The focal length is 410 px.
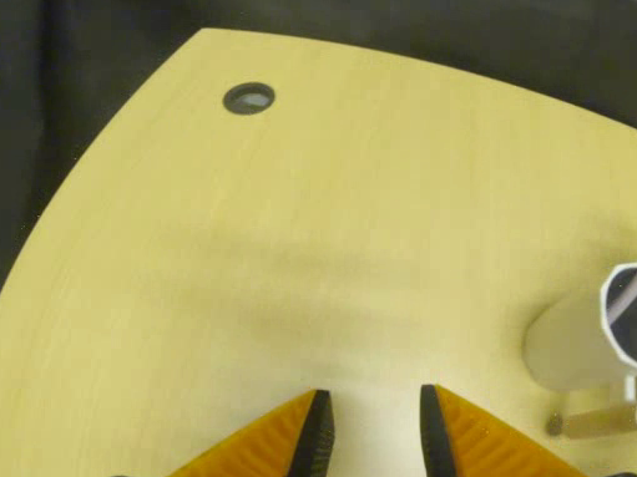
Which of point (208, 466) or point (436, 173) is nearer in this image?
point (208, 466)

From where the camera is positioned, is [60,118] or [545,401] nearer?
[545,401]

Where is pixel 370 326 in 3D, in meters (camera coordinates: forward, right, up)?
(0.277, 0.037, -0.073)

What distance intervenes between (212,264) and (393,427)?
0.615 ft

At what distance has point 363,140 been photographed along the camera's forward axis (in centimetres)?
37.2

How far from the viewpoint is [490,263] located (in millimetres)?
308

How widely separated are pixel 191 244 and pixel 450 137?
28.1cm

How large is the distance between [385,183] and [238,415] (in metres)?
0.25

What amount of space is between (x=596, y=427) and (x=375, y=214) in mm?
255

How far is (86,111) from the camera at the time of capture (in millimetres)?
770

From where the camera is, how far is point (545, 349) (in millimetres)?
239

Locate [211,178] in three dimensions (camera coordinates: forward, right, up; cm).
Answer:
(33.7, -9.5, 5.8)

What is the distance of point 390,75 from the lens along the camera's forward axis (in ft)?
1.43

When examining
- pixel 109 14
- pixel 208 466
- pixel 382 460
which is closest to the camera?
pixel 208 466

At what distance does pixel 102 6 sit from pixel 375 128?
1.999 ft

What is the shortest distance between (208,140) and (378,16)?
31.5cm

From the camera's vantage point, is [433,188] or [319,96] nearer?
[433,188]

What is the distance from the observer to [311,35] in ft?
1.68

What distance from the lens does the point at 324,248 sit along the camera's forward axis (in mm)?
309

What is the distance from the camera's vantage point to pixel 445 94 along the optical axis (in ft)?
1.39

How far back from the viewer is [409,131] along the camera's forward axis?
384 millimetres

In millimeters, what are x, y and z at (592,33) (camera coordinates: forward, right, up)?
(368, 359, 316)

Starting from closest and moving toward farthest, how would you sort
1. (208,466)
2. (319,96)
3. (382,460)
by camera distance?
(208,466) → (382,460) → (319,96)
